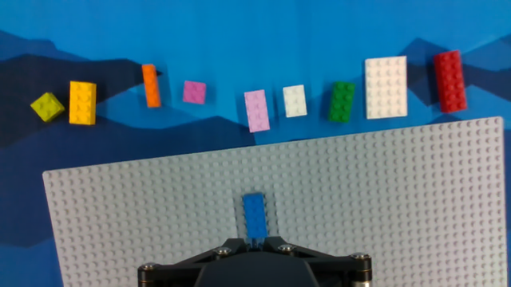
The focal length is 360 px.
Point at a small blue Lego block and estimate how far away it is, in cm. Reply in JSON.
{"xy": [254, 198], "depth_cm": 29.6}
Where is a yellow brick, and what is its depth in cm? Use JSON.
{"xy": [82, 90], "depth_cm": 28.1}
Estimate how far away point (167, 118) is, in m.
0.296
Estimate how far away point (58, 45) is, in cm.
28.6
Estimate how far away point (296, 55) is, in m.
0.294
